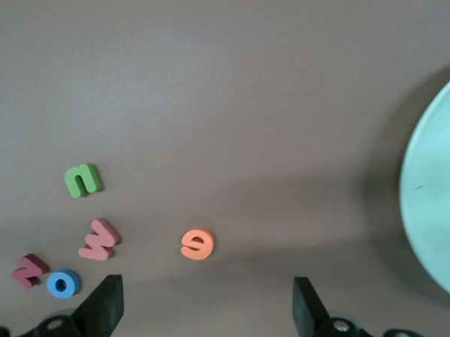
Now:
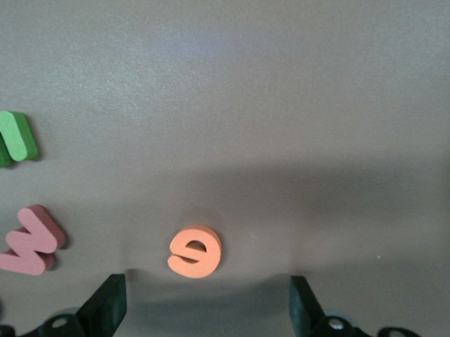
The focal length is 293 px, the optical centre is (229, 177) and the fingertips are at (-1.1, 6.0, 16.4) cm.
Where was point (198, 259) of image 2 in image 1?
[199, 248]
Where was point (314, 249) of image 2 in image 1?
[271, 240]
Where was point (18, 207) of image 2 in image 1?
[91, 220]
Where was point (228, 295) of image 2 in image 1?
[219, 271]
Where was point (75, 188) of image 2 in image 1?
[123, 206]
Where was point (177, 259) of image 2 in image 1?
[186, 248]
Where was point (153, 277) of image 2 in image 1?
[172, 260]
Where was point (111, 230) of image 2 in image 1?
[146, 232]
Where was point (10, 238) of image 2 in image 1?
[87, 238]
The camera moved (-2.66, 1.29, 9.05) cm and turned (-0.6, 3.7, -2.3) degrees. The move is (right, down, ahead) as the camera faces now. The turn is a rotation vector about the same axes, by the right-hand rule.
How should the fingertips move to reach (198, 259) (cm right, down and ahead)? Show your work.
In image 1: (199, 248)
Lens distortion: small
Without the rotation = (199, 248) rotated by (0.6, -3.7, 2.3) degrees = (177, 244)
Disparity in x = 177 - 198 = -21 px
Pixels from centre = 177 - 229 = -52 px
Depth = (focal length × move right - pixels from centre × move ahead) / disparity = (293 × (-2.66) - (-52) × 9.05) / (-21) = (-779.38 - (-470.6)) / (-21) = -308.78 / (-21) = 14.7 cm
Right of the camera = (x - centre x) × depth / focal length = (198 - 229) × 14.7 / 293 = -1.6 cm
Down from the camera = (y - centre y) × depth / focal length = (259 - 177) × 14.7 / 293 = 4.1 cm
Offset = (right, down, depth) - fingertips = (-1.6, 4.1, 14.7) - (-1.1, 6.0, 16.4) = (-0.5, -1.9, -1.7) cm
If I closed now, would that point be between the fingertips? no
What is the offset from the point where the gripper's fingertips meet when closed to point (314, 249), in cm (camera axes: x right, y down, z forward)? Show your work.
In image 1: (271, 240)
Lens distortion: small
Without the rotation = (271, 240) rotated by (0.6, -3.7, 2.3) degrees = (249, 238)
Disparity in x = 249 - 314 = -65 px
Pixels from centre = 249 - 229 = 20 px
Depth = (focal length × move right - pixels from centre × move ahead) / disparity = (293 × (-2.66) - 20 × 9.05) / (-65) = (-779.38 - 181) / (-65) = -960.38 / (-65) = 14.8 cm
Right of the camera = (x - centre x) × depth / focal length = (314 - 229) × 14.8 / 293 = 4.3 cm
Down from the camera = (y - centre y) × depth / focal length = (249 - 177) × 14.8 / 293 = 3.6 cm
Offset = (right, down, depth) - fingertips = (4.3, 3.6, 14.8) - (-1.1, 6.0, 16.4) = (5.4, -2.4, -1.6) cm
If I closed now, would that point be between the fingertips? no
